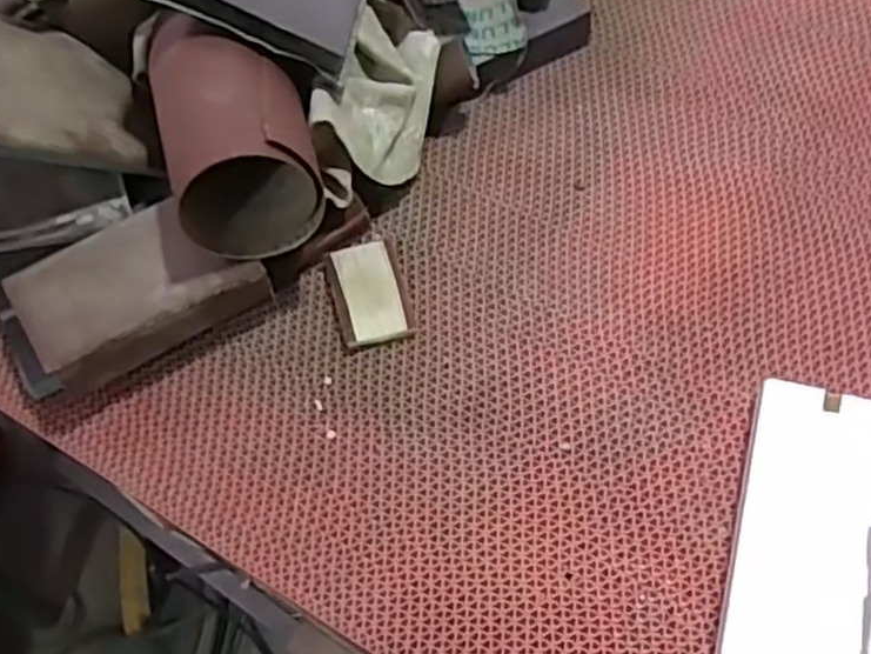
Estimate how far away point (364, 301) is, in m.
0.45
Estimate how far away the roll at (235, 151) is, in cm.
42.1
